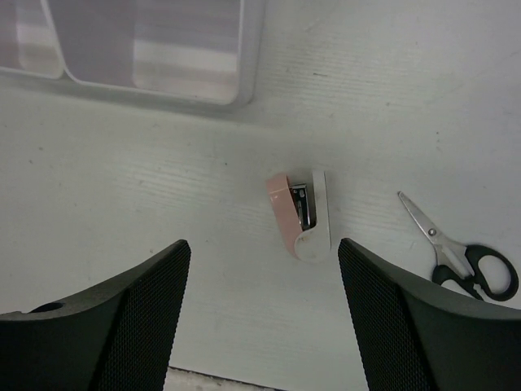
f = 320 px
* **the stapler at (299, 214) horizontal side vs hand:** right
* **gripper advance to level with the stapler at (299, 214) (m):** 0.055
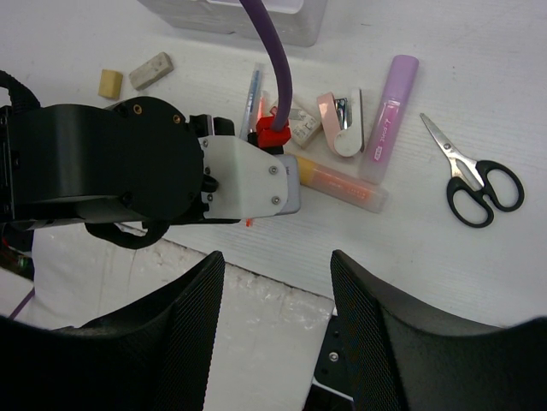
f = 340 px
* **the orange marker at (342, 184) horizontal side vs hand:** right
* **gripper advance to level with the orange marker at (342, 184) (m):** 0.143
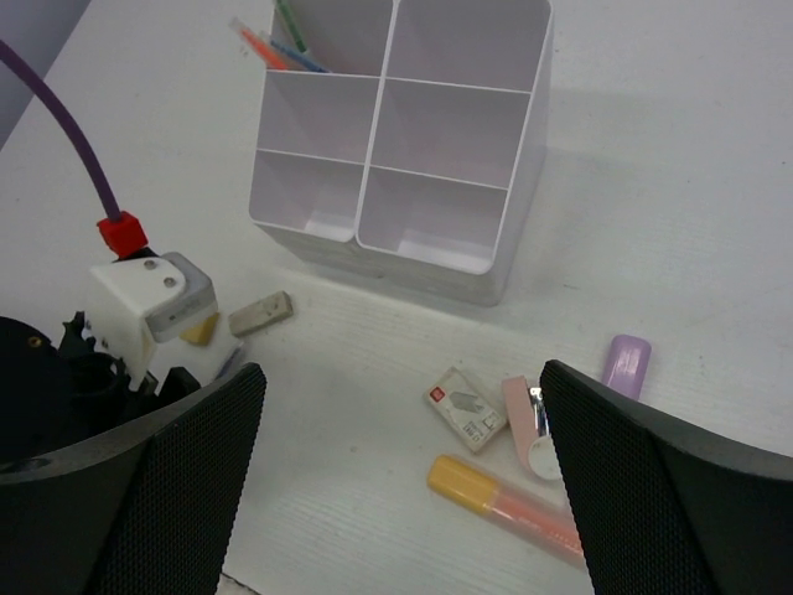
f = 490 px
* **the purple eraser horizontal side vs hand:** right
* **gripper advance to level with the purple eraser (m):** 0.085
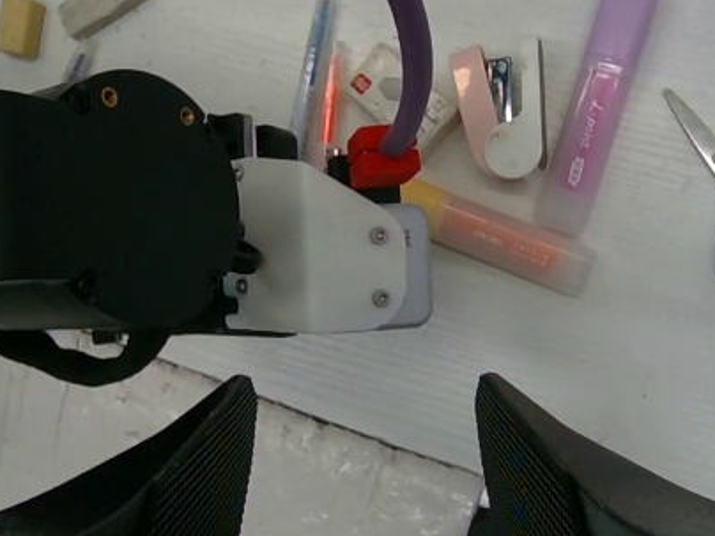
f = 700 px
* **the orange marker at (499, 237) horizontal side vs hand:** right
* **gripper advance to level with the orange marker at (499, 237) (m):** 0.142
